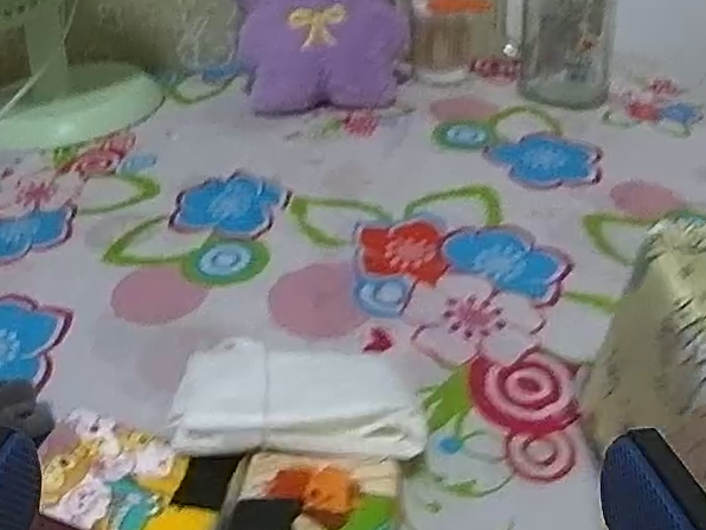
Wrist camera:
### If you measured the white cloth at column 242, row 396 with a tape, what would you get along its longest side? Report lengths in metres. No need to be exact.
It's 0.08 m long.

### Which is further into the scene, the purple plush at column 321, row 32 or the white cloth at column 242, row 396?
The purple plush is further away.

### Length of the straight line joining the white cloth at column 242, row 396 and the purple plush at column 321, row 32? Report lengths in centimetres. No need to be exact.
About 38 cm.

